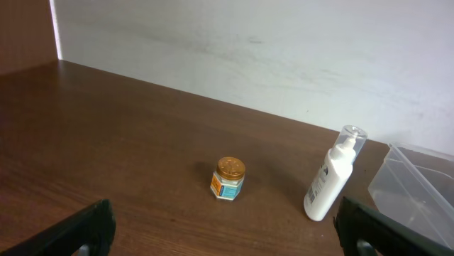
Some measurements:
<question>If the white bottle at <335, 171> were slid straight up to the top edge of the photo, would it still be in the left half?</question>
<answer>no</answer>
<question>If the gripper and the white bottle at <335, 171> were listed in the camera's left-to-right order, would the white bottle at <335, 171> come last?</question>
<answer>yes</answer>
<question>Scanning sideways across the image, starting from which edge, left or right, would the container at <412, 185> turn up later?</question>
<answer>left</answer>
